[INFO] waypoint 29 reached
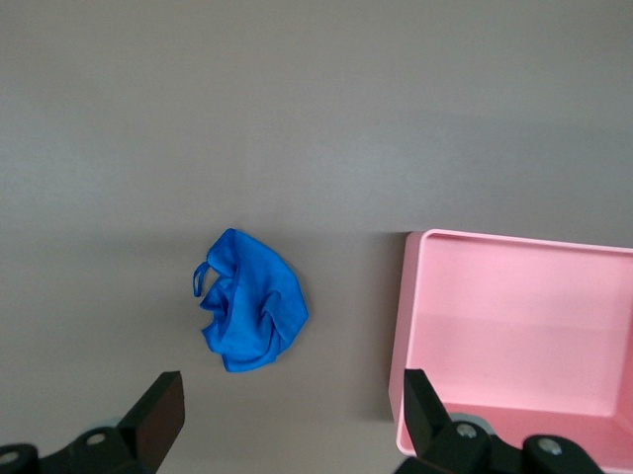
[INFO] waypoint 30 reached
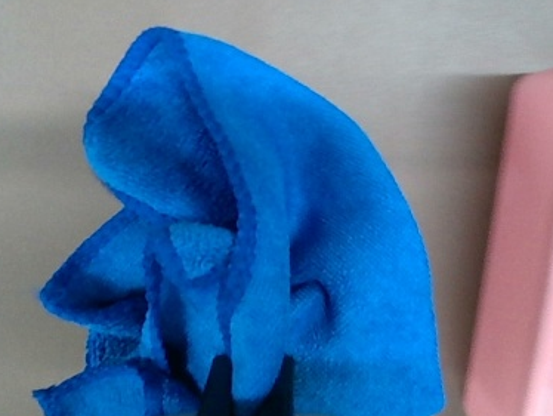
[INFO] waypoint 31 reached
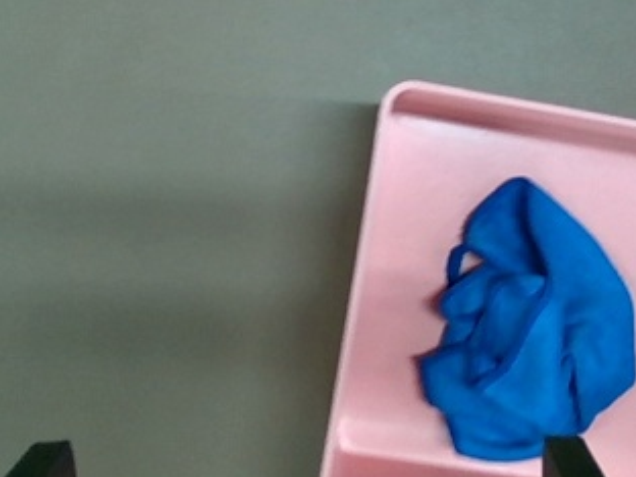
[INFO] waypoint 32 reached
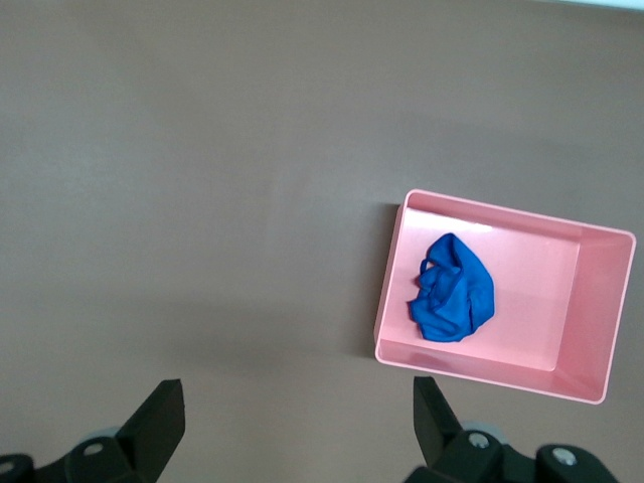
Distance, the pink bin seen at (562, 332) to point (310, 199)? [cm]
46.5

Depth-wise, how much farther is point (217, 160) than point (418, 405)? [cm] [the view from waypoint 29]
35.1

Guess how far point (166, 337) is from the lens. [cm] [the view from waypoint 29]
49.8

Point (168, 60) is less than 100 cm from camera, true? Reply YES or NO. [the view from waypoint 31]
YES

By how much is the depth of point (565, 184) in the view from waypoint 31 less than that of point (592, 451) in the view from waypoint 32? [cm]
14.7

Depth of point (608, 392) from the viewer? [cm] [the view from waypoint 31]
47.6

